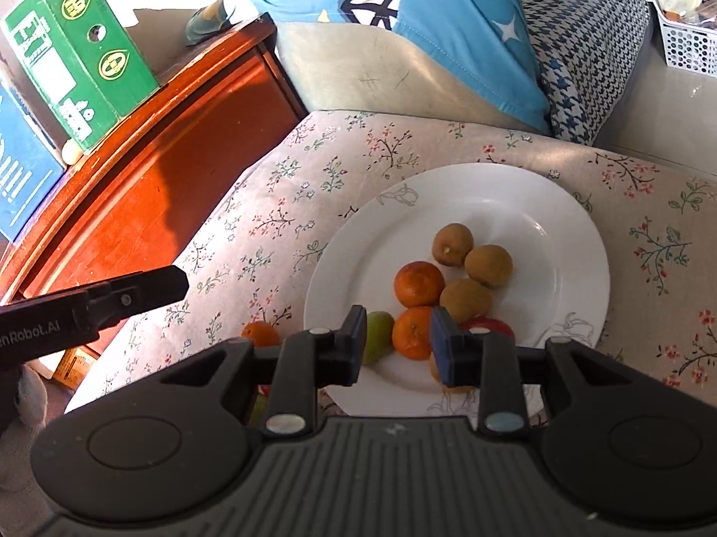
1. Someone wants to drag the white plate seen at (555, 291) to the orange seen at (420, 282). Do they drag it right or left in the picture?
Left.
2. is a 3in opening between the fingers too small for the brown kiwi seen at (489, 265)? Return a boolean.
False
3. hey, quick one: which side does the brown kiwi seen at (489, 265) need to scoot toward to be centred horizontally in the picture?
Left.
